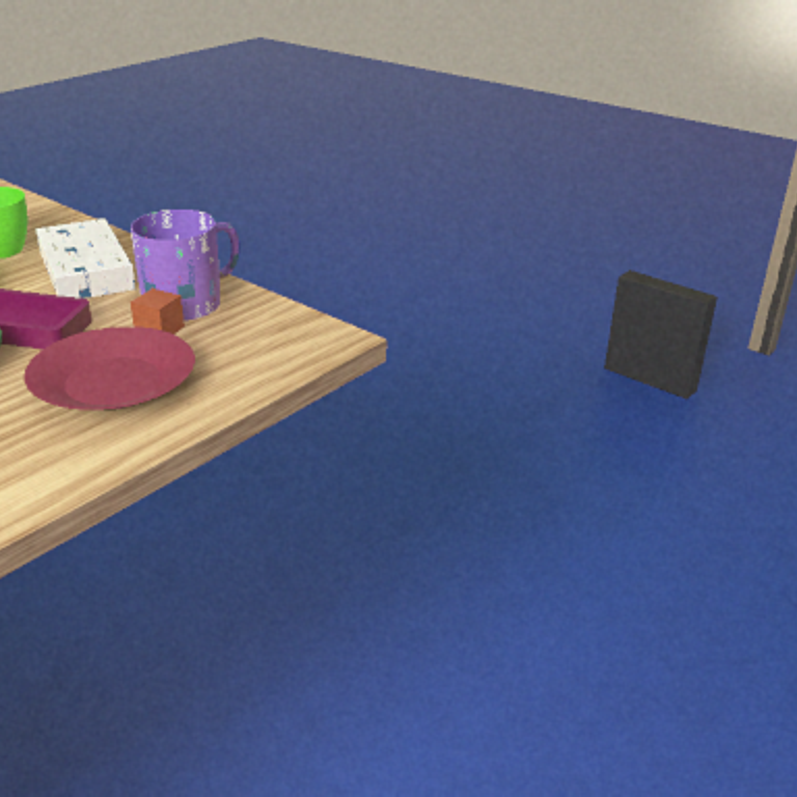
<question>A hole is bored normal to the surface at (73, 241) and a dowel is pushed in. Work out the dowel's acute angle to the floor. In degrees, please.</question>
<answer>90 deg</answer>
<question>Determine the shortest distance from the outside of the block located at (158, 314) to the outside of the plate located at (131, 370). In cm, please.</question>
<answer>1.2 centimetres</answer>
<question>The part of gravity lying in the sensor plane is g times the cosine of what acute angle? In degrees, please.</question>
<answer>32 deg</answer>
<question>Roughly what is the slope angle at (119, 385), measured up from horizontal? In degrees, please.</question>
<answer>0 deg</answer>
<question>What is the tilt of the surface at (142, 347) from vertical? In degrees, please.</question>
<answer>64 deg</answer>
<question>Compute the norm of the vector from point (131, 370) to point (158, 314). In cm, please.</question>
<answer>7.8 centimetres</answer>
